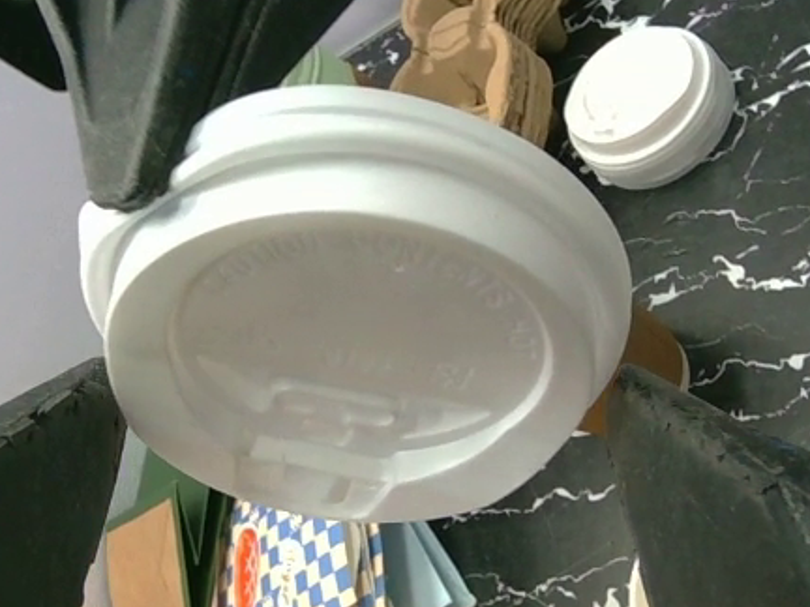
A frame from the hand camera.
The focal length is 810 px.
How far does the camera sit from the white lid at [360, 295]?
0.115 m

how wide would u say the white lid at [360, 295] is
0.082 m

